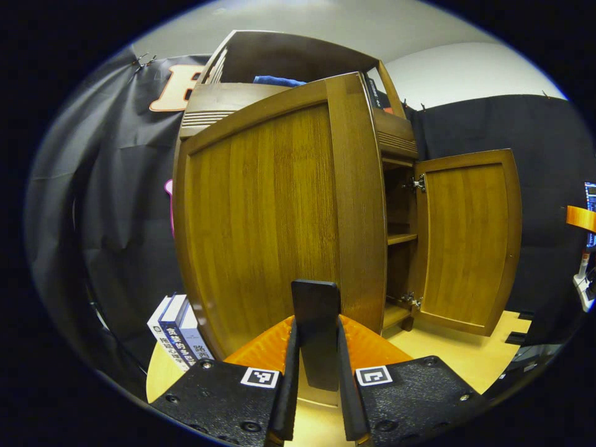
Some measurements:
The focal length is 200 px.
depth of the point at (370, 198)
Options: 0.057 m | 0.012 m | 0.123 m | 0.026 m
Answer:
0.123 m
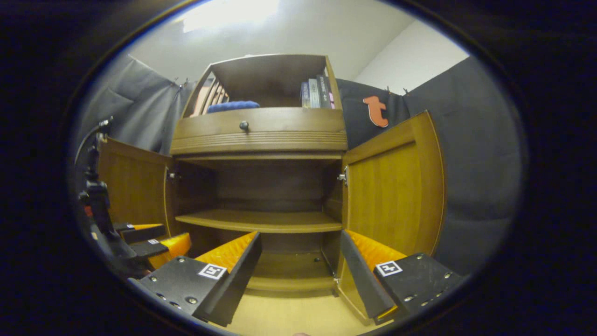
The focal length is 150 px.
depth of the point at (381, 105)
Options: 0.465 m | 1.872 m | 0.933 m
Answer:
0.933 m
